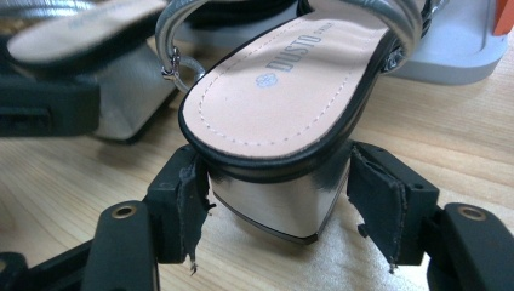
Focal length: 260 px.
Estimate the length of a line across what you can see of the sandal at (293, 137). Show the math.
Real span ≈ 8.3 cm
Edge pixels: (293, 20), (293, 240)
Apparent span = 240 − 20 = 220 px
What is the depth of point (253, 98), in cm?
7.3
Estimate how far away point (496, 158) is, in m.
0.12
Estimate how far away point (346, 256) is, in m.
0.11
